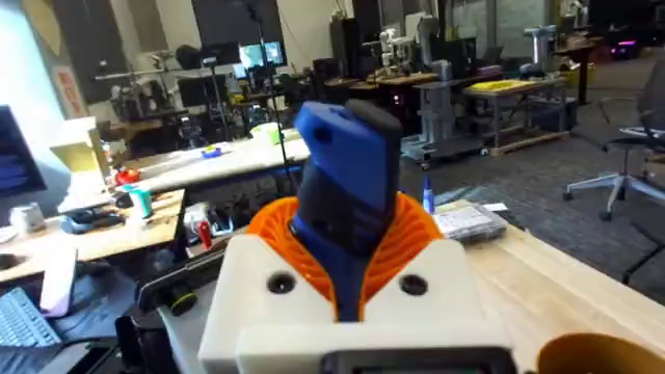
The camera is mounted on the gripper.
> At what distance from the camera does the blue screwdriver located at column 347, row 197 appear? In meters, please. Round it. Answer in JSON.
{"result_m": 0.16}
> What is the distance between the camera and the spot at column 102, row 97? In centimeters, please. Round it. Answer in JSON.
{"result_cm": 464}
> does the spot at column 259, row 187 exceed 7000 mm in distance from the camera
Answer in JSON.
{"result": false}
